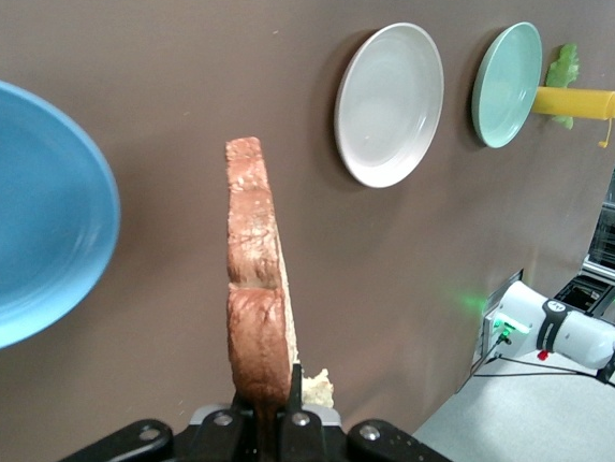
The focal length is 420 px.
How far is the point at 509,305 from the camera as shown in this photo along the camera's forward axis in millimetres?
1064

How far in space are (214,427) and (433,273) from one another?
72.5 centimetres

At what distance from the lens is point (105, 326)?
1.281 ft

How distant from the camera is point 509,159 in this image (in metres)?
0.84

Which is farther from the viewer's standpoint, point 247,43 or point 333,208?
point 333,208

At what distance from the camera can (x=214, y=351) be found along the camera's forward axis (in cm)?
49.2

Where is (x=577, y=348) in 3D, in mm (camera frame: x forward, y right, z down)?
(951, 613, 267)

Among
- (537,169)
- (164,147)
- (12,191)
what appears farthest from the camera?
(537,169)

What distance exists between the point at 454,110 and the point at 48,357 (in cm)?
62.2

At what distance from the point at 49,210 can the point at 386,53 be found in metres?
0.40

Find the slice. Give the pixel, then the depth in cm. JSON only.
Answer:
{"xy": [257, 305], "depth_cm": 12.9}

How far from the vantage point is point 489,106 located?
0.71 m

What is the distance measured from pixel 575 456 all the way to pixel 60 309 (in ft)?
3.86

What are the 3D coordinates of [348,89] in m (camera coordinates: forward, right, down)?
(0.477, 0.047, -0.162)

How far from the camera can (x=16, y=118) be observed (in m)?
0.28

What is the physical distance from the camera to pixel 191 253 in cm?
42.6

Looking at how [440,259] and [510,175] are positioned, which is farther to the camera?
[510,175]

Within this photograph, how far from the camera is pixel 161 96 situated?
0.35m
